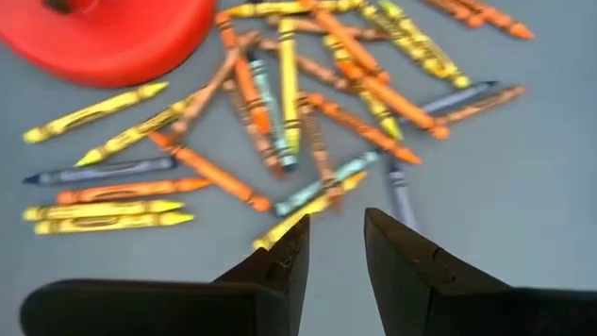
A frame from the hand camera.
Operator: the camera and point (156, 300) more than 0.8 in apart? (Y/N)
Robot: Y
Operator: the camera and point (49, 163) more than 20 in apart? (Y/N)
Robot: N
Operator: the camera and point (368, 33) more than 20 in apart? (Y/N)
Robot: N
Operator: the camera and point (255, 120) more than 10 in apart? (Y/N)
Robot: N
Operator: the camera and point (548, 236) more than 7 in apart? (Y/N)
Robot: Y
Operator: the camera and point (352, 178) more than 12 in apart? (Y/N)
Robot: N
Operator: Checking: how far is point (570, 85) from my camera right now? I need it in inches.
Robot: 9.7 in
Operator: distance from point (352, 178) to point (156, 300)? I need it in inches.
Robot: 7.3 in
